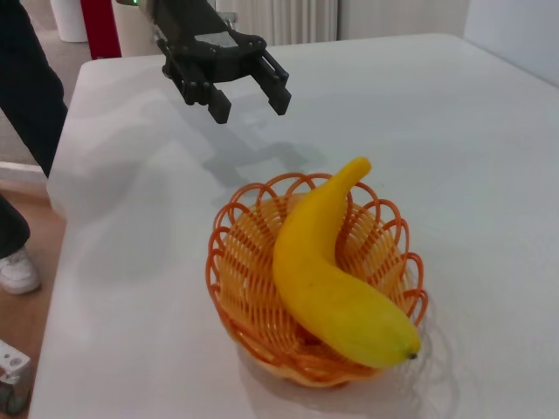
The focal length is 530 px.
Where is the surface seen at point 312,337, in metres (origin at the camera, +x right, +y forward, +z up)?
(0.016, 0.306, -0.073)

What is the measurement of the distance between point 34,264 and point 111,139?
1.079 m

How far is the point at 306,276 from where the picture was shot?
0.265 metres

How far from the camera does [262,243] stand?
0.361m

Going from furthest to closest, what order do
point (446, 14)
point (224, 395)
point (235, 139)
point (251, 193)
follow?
1. point (446, 14)
2. point (235, 139)
3. point (251, 193)
4. point (224, 395)

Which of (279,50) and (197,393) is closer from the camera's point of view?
(197,393)

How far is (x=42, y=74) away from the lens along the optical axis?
1259 mm

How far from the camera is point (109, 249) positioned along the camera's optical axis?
1.287ft

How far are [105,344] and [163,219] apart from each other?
13.4 cm

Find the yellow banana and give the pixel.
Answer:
[327, 271]

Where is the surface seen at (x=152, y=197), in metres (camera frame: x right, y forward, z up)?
(-0.114, 0.454, 0.011)

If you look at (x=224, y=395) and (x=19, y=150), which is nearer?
(x=224, y=395)

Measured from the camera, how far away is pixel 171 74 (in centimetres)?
42.2

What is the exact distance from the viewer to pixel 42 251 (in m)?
1.577

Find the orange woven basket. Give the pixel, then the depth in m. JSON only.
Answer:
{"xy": [239, 293], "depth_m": 0.318}

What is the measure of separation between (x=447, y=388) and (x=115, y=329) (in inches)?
7.64

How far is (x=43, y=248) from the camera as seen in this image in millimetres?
1590

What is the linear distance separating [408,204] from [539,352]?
0.544 feet

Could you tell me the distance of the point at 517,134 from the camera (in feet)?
1.812
